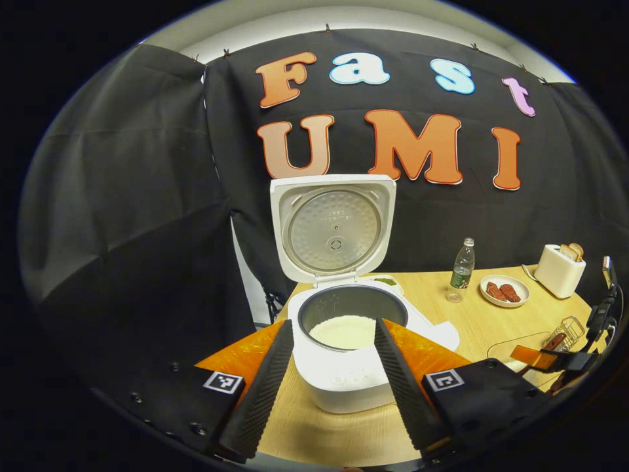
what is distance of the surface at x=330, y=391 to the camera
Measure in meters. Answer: About 0.160 meters
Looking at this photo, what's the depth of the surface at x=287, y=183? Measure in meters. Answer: About 0.345 meters
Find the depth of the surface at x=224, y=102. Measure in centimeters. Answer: About 77.4 centimeters
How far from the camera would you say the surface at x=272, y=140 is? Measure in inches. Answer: About 31.4 inches
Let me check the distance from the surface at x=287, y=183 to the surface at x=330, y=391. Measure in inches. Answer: About 13.5 inches
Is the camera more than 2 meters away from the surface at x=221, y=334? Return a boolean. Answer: False
